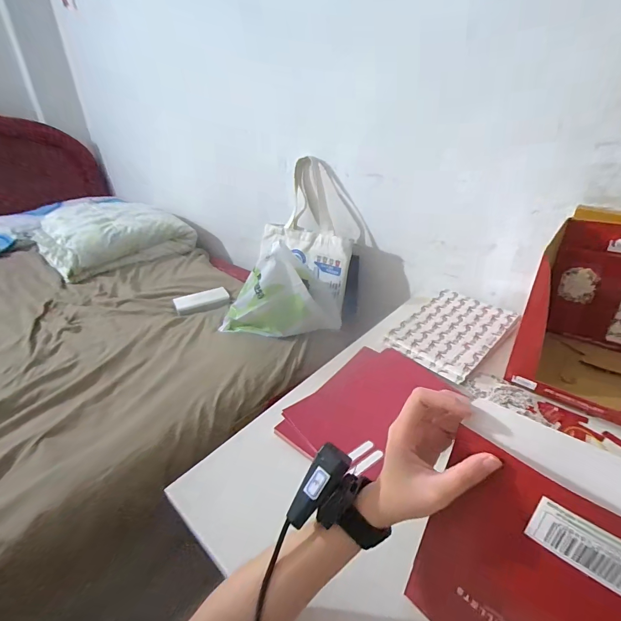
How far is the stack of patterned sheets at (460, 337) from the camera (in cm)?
74.0
